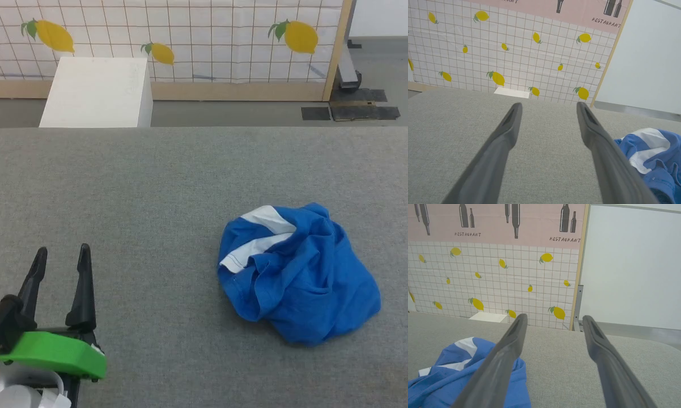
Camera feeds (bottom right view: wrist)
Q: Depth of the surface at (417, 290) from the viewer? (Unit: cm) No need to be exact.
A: Looks like 108cm.
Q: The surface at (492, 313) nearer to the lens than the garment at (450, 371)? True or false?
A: false
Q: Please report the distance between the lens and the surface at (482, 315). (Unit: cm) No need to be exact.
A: The camera is 100cm from the surface at (482, 315).
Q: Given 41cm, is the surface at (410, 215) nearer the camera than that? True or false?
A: false
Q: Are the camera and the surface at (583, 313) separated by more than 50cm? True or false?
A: true
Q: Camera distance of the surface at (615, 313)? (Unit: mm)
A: It's 1033mm away.
